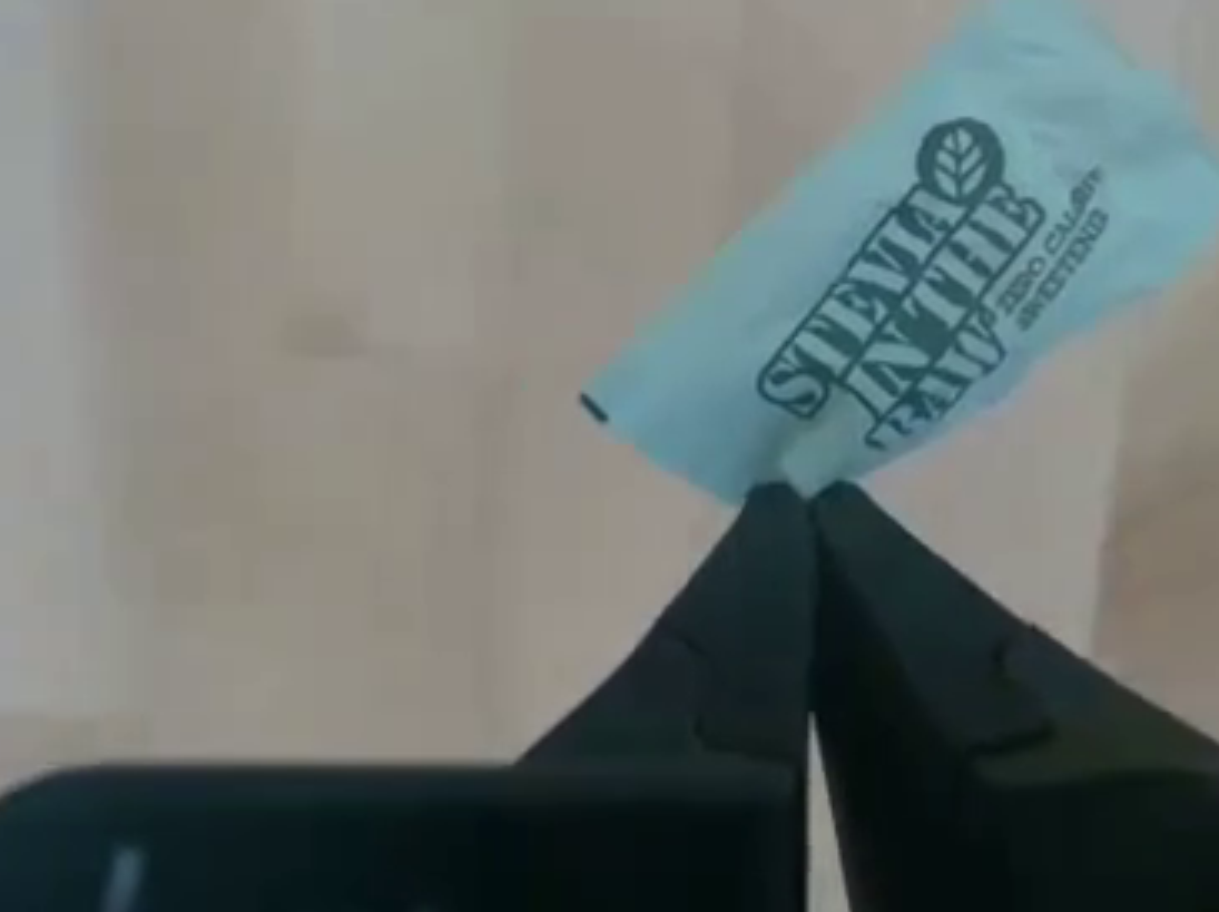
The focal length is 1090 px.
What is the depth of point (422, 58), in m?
0.226
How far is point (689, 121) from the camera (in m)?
0.228
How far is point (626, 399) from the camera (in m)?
0.108
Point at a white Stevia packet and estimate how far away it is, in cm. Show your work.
Pixel: (1026, 195)
Opposite edges: (809, 171), (1010, 386)
Span in pixels = √((1010 - 809)² + (386 - 171)²) = 294 px
Physical span ≈ 3.0 cm
Distance from the camera = focal length × physical span / span in pixels = 1090 × 3.0 / 294 = 11.1 cm
